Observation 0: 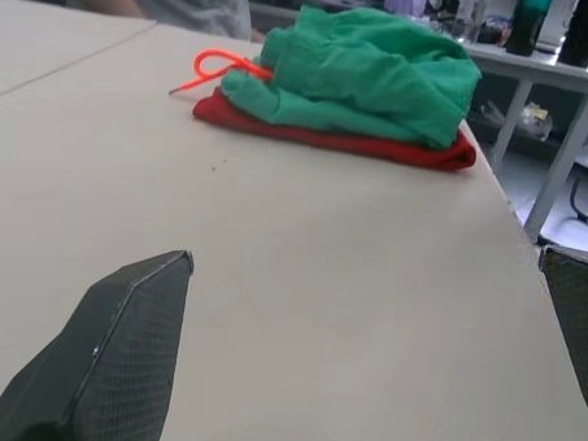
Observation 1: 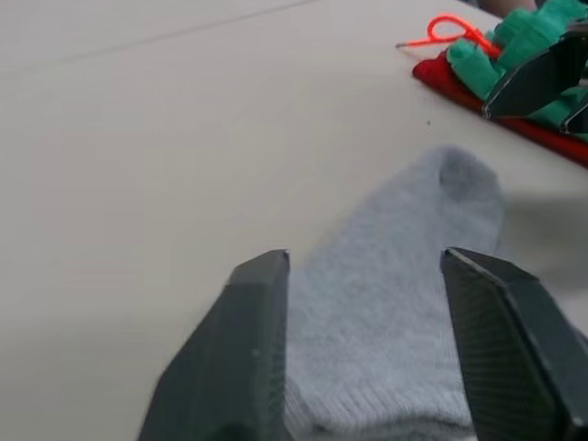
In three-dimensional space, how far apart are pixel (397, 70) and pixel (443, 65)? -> 3.9 centimetres
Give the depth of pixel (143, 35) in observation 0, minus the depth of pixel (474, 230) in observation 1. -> 45.2 centimetres
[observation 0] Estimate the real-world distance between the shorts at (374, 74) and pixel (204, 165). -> 14.9 centimetres
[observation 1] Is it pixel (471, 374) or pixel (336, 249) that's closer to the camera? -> pixel (471, 374)
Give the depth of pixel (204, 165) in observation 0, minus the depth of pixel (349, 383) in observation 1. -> 19.8 centimetres
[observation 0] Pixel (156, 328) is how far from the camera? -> 8.1 centimetres
